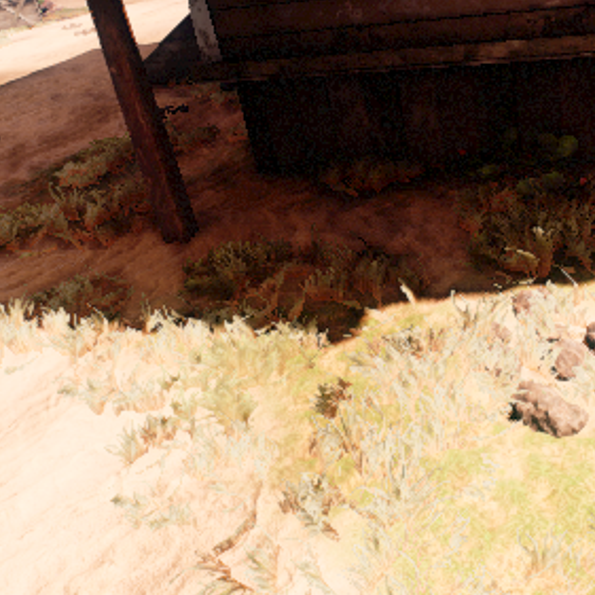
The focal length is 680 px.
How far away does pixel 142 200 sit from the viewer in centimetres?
528

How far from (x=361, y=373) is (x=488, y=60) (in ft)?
7.71

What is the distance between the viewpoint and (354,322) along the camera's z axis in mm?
3504

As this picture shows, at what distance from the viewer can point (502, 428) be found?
2.66m

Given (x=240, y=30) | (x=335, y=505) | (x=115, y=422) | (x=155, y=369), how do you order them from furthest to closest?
(x=240, y=30) > (x=155, y=369) > (x=115, y=422) > (x=335, y=505)

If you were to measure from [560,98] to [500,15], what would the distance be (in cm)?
72

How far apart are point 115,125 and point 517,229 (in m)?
6.11

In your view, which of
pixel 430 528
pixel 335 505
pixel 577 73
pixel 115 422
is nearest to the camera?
pixel 430 528

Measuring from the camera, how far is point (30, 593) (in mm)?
2678

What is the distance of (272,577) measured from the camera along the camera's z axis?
7.88 feet

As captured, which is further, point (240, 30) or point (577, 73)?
point (240, 30)

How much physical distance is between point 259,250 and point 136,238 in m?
1.27

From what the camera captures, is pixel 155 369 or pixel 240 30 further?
pixel 240 30

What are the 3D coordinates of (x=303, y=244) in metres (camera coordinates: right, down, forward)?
(0.07, -0.36, 4.37)

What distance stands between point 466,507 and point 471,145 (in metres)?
3.08

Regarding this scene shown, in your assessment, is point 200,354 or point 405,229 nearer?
point 200,354

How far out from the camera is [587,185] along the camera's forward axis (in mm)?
3968

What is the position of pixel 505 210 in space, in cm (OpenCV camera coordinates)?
(133, -56, 413)

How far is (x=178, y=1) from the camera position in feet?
61.2

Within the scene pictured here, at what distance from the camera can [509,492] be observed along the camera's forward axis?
2.40 meters

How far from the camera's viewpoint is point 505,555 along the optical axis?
88.0 inches

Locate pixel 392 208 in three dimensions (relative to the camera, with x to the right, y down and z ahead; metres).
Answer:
(0.68, -0.62, 4.58)

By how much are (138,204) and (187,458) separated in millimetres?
2897
